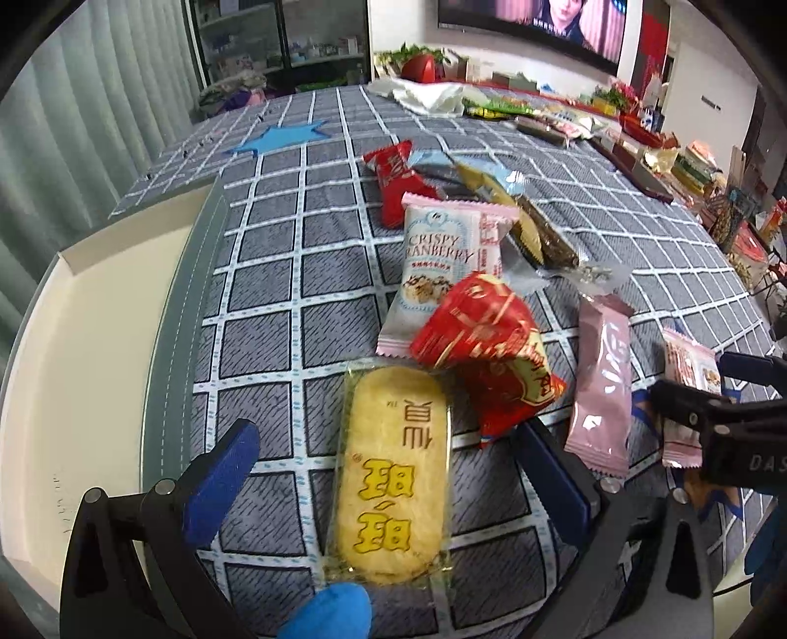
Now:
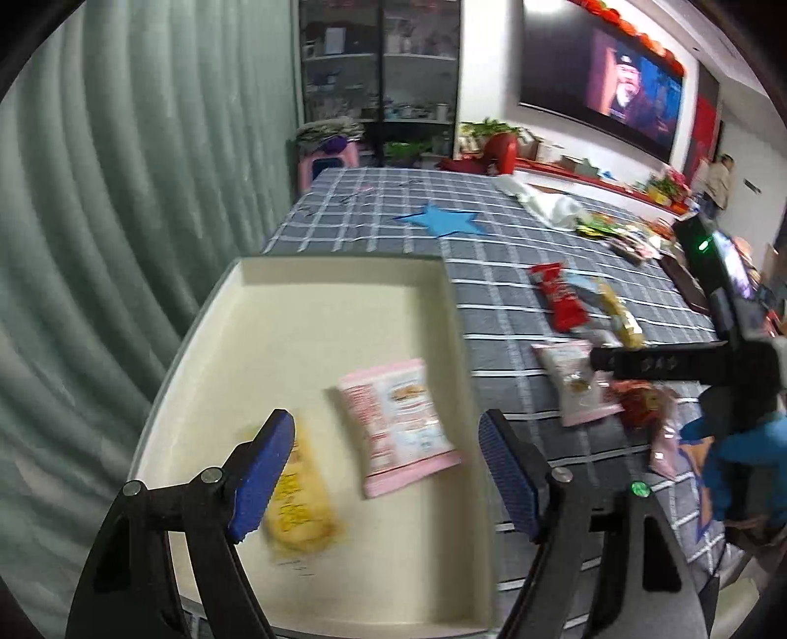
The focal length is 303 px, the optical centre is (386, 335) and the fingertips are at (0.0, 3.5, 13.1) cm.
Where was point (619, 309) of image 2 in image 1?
[485, 180]
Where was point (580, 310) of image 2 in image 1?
[422, 188]
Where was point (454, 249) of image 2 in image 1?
[268, 163]
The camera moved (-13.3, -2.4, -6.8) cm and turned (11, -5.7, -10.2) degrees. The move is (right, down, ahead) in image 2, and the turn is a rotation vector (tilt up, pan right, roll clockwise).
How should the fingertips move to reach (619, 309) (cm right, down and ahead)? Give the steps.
Match in image 1: (485, 180)
Lens distortion: too large to triangulate
Depth ≈ 22.4 cm
Right of the camera ≈ 22.1 cm
Down from the camera ≈ -2.4 cm
Offset = (right, down, depth) - fingertips = (22.1, -2.4, 22.4) - (0.0, 3.5, 13.1) = (22.1, -5.9, 9.3) cm
Would closing now pinch that exact spot? no
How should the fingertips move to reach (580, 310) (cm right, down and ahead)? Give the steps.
Match in image 1: (422, 188)
Lens distortion: too large to triangulate
Depth ≈ 24.2 cm
Right of the camera ≈ 18.3 cm
Down from the camera ≈ -2.3 cm
Offset = (right, down, depth) - fingertips = (18.3, -2.3, 24.2) - (0.0, 3.5, 13.1) = (18.3, -5.8, 11.1) cm
Would closing now pinch that exact spot? no
